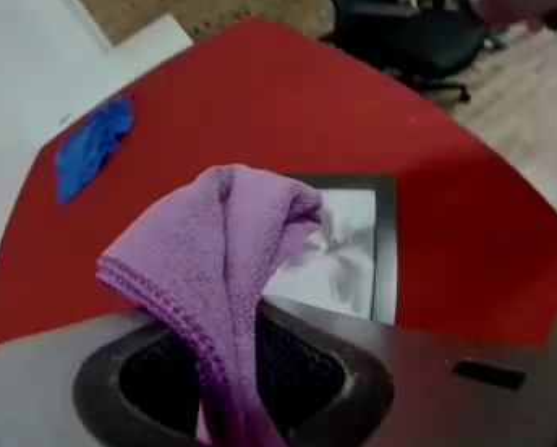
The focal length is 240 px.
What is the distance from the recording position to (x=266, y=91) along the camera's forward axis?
12.37 inches

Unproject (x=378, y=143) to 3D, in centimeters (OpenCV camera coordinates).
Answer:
(9.9, -7.4, 22.7)

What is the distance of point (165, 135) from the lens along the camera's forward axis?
327 mm

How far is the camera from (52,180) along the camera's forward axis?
372 mm

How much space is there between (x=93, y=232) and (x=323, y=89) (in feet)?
1.17

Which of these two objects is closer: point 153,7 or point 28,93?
point 28,93

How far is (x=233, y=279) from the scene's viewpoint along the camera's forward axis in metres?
0.10

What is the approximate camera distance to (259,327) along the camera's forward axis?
3.69 inches

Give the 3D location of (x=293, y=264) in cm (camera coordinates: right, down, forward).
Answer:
(1.1, 3.0, 18.3)

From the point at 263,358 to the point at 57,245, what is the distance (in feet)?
1.19

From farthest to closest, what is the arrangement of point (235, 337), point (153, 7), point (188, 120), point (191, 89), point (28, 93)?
point (153, 7) → point (28, 93) → point (191, 89) → point (188, 120) → point (235, 337)

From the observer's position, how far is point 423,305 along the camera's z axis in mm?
158

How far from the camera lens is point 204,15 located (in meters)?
1.13

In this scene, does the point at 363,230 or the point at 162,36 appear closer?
the point at 363,230

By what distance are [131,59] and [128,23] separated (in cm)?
75.1

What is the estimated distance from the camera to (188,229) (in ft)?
0.31

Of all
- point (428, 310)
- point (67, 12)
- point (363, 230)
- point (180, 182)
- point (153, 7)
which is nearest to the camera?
point (428, 310)

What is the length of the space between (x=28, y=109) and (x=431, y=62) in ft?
4.56

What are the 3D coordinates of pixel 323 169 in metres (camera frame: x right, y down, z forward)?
(0.043, -0.050, 0.229)

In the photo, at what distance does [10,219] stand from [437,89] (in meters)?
1.80

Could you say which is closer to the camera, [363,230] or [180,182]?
[363,230]

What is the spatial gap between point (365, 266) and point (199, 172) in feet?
0.65

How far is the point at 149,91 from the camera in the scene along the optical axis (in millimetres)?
437
